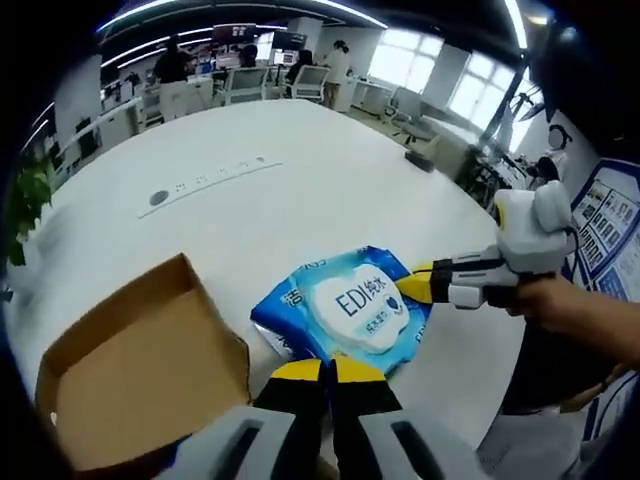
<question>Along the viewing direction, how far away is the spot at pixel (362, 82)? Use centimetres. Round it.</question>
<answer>284cm or so.</answer>
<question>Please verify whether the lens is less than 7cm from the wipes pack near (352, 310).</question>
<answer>no</answer>
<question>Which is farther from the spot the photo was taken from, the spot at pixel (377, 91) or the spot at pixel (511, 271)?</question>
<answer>It's the spot at pixel (377, 91).</answer>
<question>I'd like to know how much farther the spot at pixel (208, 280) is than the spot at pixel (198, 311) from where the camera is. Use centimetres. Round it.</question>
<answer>That's about 3cm.</answer>
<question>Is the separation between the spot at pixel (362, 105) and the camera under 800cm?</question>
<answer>yes</answer>
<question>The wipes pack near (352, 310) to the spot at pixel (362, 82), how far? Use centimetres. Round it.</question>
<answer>435cm or so.</answer>
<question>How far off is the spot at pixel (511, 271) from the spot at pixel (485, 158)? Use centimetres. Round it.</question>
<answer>I'd say 64cm.</answer>
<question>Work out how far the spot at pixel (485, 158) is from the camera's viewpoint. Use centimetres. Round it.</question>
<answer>Depth: 51cm.</answer>
